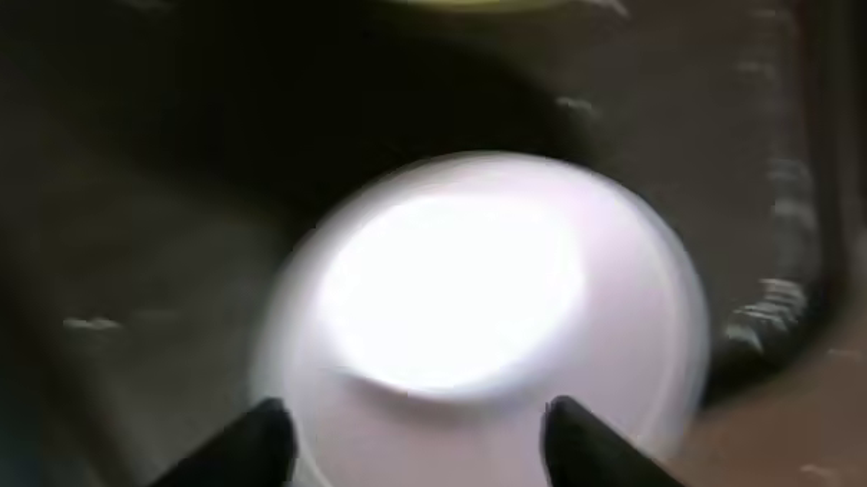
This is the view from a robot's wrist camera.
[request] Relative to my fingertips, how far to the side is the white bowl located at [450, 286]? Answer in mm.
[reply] Right 14 millimeters.
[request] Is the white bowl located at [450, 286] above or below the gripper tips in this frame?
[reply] Above.
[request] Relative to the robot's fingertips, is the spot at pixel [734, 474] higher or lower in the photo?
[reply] Lower.
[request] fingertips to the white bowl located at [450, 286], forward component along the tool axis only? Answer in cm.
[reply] 6.9 centimeters.
